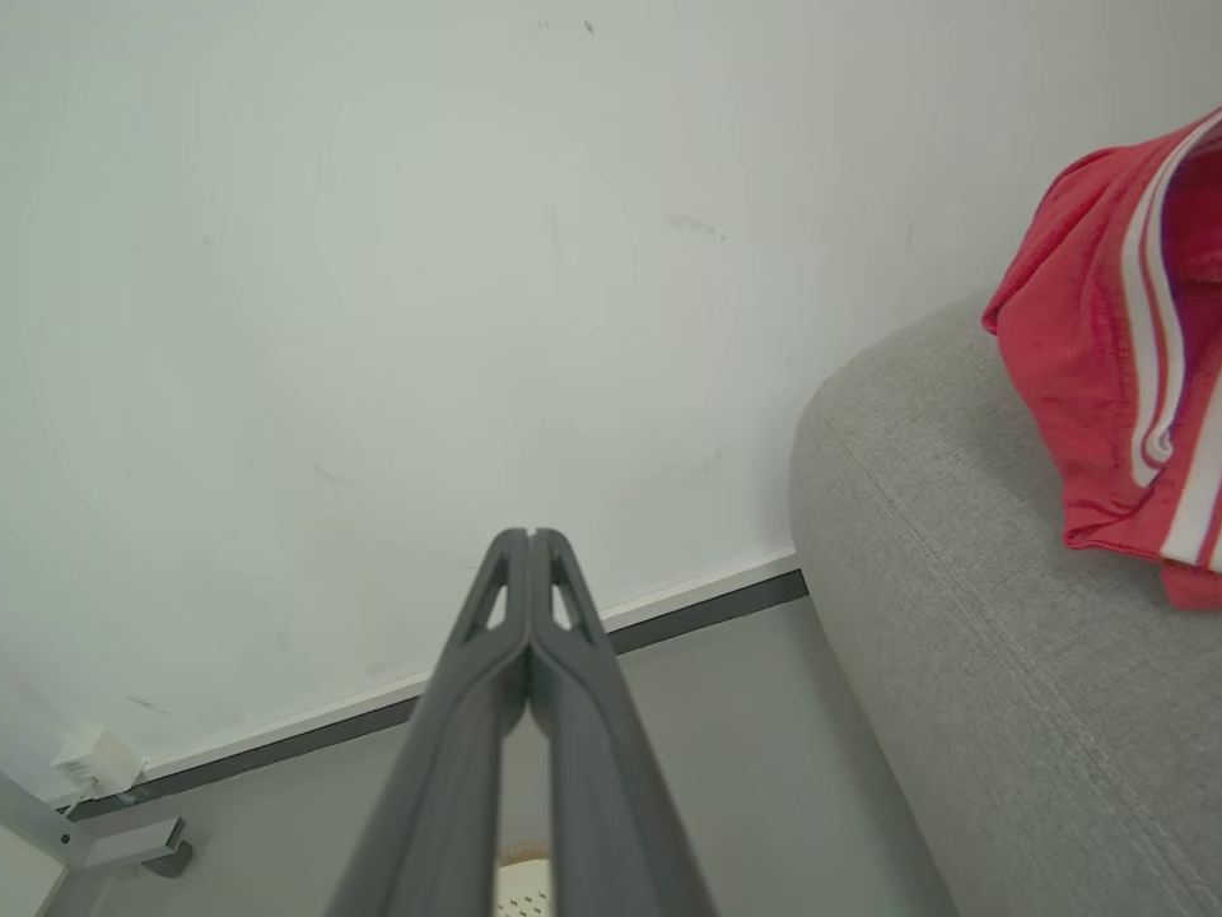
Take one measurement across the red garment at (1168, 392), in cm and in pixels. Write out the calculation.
Physical size: about 14.3 cm
Opposite edges: (1168, 135), (1168, 590)
Size in pixels = 590 - 135 = 455 px
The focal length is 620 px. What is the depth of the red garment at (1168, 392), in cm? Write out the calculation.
Distance = focal length * physical size / size in pixels = 620 * 14.3 / 455 = 19.5 cm
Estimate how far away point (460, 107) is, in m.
0.47
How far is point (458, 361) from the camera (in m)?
0.58
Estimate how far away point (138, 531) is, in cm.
71.0
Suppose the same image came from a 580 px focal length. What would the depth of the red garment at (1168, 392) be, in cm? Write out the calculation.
Distance = focal length * physical size / size in pixels = 580 * 14.3 / 455 = 18.2 cm
